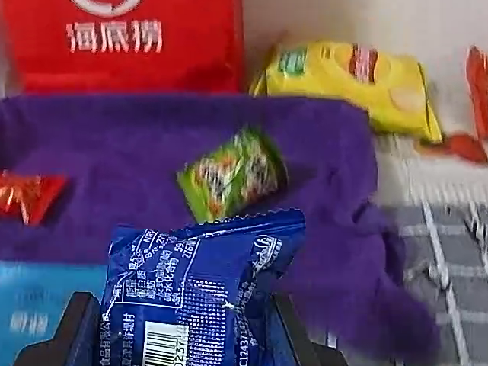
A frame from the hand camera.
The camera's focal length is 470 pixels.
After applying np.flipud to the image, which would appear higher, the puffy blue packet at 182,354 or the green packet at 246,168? the puffy blue packet
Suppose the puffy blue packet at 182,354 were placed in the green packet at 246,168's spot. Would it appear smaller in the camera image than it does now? yes
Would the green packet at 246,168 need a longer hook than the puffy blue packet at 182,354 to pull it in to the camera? yes
